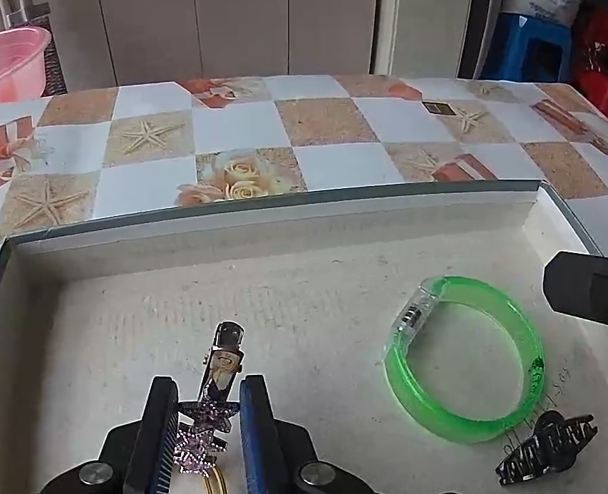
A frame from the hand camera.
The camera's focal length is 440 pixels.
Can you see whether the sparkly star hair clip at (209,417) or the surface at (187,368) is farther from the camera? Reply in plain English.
Comparing the sparkly star hair clip at (209,417) with the surface at (187,368), the object at greater depth is the surface at (187,368).
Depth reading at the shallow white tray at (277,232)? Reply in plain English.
The estimated depth of the shallow white tray at (277,232) from the camera is 20.7 cm.
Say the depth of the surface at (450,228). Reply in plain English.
In this image, the depth of the surface at (450,228) is roughly 23.4 cm.
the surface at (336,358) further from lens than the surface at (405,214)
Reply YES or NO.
NO
